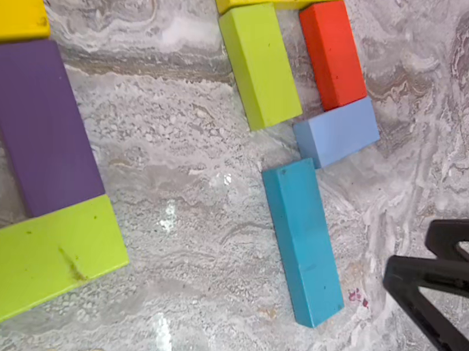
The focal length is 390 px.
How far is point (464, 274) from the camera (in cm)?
14.2
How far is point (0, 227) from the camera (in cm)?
15.3
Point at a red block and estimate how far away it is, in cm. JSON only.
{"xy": [325, 22], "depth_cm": 23.9}
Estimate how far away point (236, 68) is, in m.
0.21
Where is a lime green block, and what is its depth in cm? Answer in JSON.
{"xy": [33, 260], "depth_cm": 14.6}
